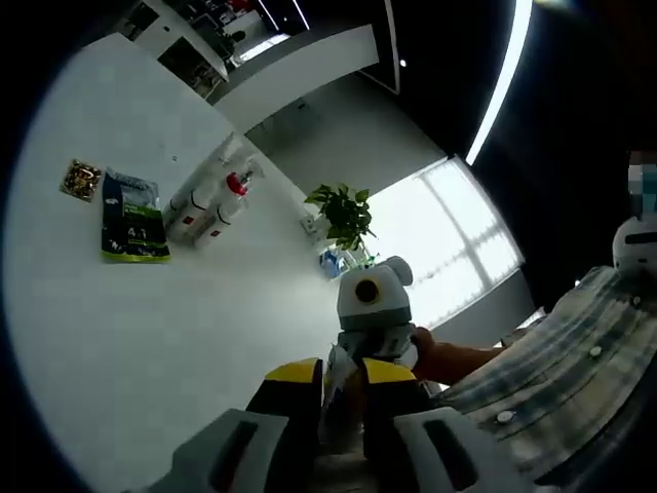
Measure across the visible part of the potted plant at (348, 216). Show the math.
Physical size ≈ 31.3 cm
Endpoints: (332, 188), (362, 240)
Size in the image = √((362 - 332)² + (240 - 188)²) = 60 px
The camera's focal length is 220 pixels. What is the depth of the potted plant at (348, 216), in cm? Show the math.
Distance = focal length × physical size / size in the image = 220 × 31.3 / 60 = 114.8 cm
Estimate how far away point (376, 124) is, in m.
2.562
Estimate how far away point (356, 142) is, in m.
2.593
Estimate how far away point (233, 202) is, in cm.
29.1
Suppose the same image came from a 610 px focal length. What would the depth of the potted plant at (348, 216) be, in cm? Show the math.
Distance = focal length × physical size / size in the image = 610 × 31.3 / 60 = 318.2 cm
